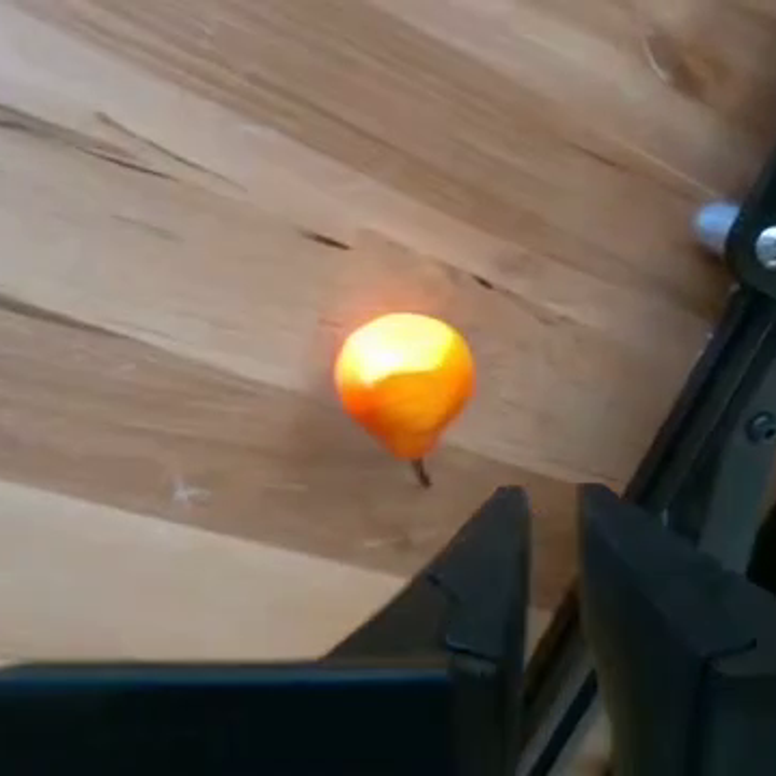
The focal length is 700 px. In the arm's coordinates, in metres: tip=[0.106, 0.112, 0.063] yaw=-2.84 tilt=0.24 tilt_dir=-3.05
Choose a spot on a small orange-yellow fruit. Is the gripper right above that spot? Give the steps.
Small orange-yellow fruit: at (406, 369)
Where the gripper would land: (467, 343)
Error right in the image ≈ -0.017 m
Error up in the image ≈ 0.004 m
Image right, in the arm's axes = (cos(yaw), sin(yaw)) = (cos(-2.84), sin(-2.84)) = (-0.955, -0.297)
Image up, in the arm's axes = (-sin(yaw), cos(yaw)) = (0.297, -0.955)
Move = error right · image right + error up · image up = -0.017 · (-0.955, -0.297) + 0.004 · (0.297, -0.955) = (0.017, 0.001) m
Target = tip + move = (0.106, 0.112) + (0.017, 0.001) = (0.123, 0.113) m
Length of the move = √(0.017² + 0.001²) = 0.017 m
Lined up (within 0.02 m)? 0.017 < 0.02, so yes
